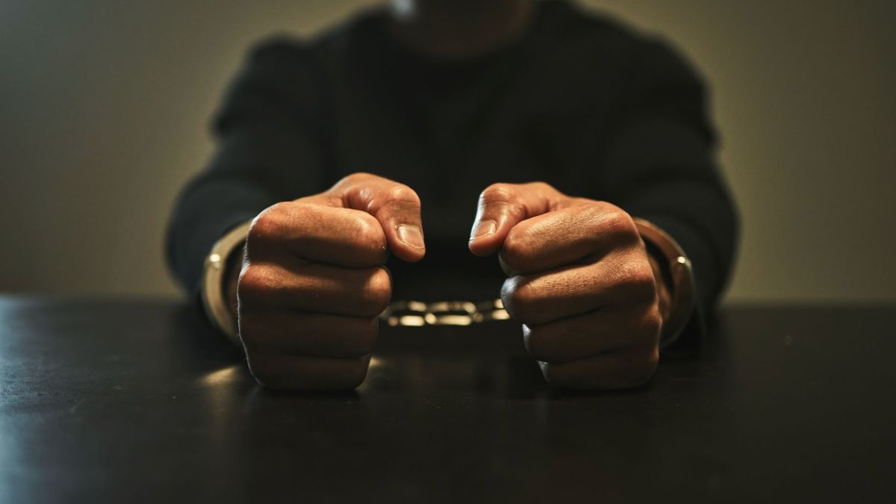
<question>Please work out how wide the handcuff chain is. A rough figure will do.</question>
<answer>1 centimetre.</answer>
